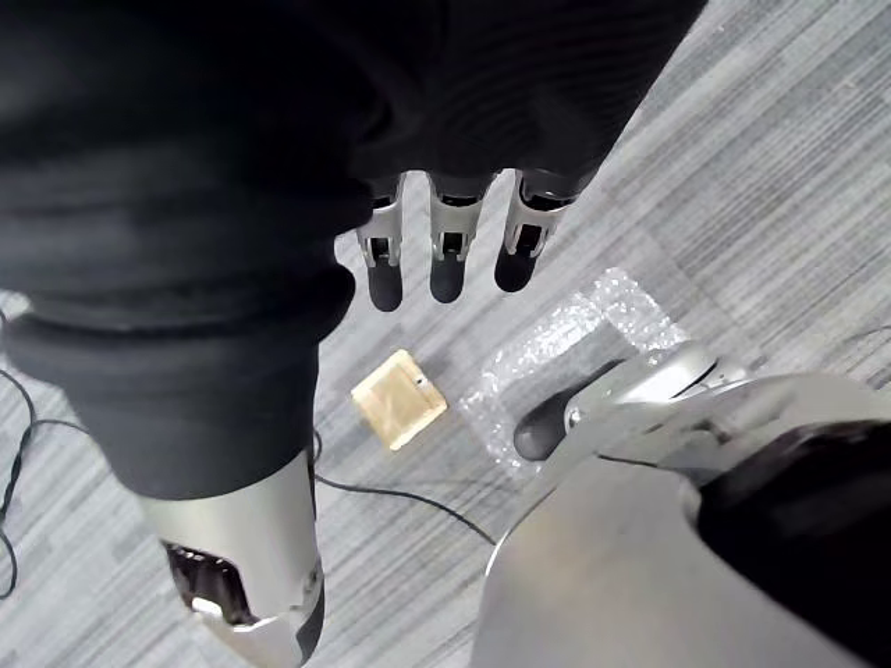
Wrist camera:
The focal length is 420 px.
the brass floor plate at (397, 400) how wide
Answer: 0.109m
